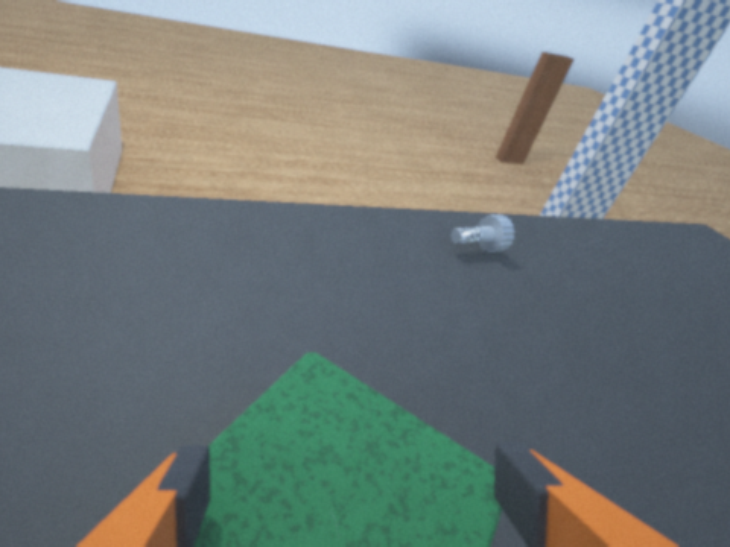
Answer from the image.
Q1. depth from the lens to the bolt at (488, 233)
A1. 0.291 metres

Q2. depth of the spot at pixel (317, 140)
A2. 2.129 metres

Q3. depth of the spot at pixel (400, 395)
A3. 0.185 metres

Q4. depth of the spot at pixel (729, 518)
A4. 0.179 metres

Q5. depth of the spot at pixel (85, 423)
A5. 0.139 metres

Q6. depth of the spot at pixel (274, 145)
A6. 1.964 metres

